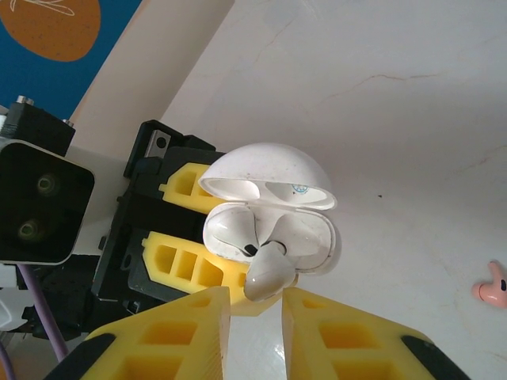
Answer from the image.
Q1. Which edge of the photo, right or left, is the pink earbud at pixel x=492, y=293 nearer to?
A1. right

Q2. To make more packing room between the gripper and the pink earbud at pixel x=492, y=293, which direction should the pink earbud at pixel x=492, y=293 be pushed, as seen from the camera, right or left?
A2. right

